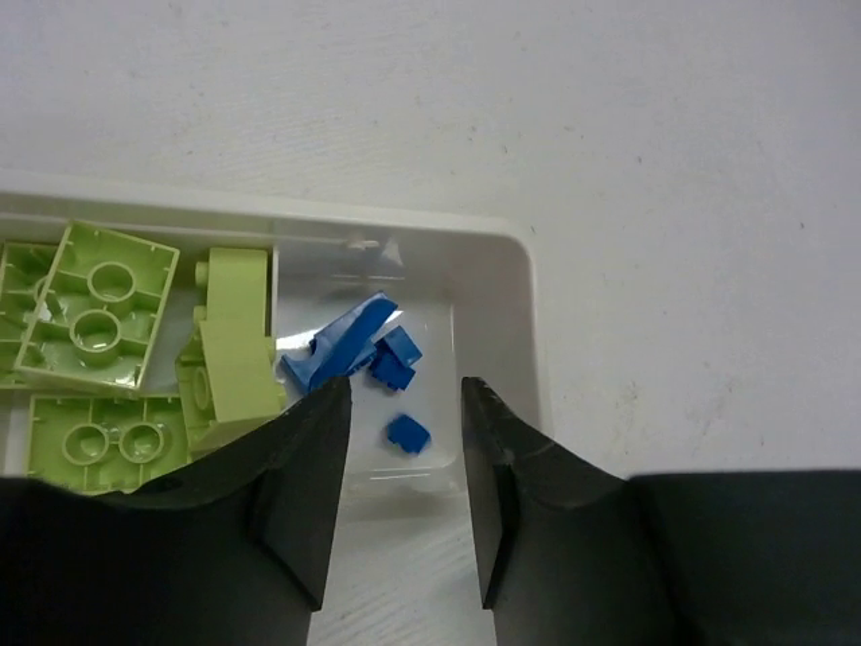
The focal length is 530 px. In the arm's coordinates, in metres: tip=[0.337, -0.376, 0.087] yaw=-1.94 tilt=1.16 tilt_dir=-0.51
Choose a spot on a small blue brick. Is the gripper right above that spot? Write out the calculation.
Small blue brick: at (405, 431)
Going straight down, the gripper lands at: (365, 412)
Offset right in the image ≈ 0.016 m
Offset up in the image ≈ -0.008 m
Image right, in the arm's axes = (cos(yaw), sin(yaw)) = (cos(-1.94), sin(-1.94)) = (-0.361, -0.933)
Image up, in the arm's axes = (-sin(yaw), cos(yaw)) = (0.933, -0.361)
Move = offset right * image right + offset up * image up = 0.016 * (-0.361, -0.933) + (-0.008) * (0.933, -0.361) = (-0.013, -0.012) m
Goal = tip + move = (0.337, -0.376) + (-0.013, -0.012) = (0.324, -0.388) m
Length of the move = sqrt((-0.013)^2 + (-0.012)^2) = 0.018 m
Lined up (within 0.02 m)? 0.018 < 0.02, so yes
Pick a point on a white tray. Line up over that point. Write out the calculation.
White tray: at (455, 272)
Going straight down, the gripper lands at: (365, 412)
Offset right in the image ≈ 0.031 m
Offset up in the image ≈ 0.055 m
Image right, in the arm's axes = (cos(yaw), sin(yaw)) = (cos(-1.94), sin(-1.94)) = (-0.361, -0.933)
Image up, in the arm's axes = (-sin(yaw), cos(yaw)) = (0.933, -0.361)
Move = offset right * image right + offset up * image up = 0.031 * (-0.361, -0.933) + 0.055 * (0.933, -0.361) = (0.040, -0.049) m
Goal = tip + move = (0.337, -0.376) + (0.040, -0.049) = (0.377, -0.425) m
Length of the move = sqrt(0.040^2 + (-0.049)^2) = 0.063 m
Already lined up (within 0.02 m)? 0.063 >= 0.02, so no
